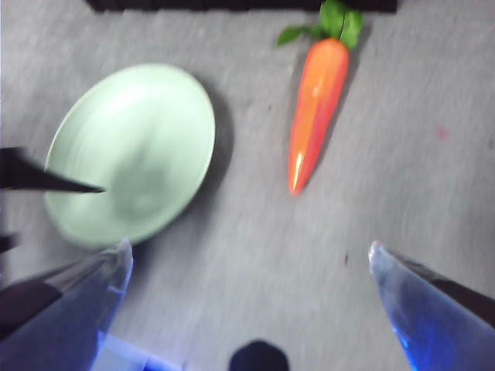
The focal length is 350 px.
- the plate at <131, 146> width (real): 20.3 cm.
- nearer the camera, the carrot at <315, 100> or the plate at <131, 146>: The carrot.
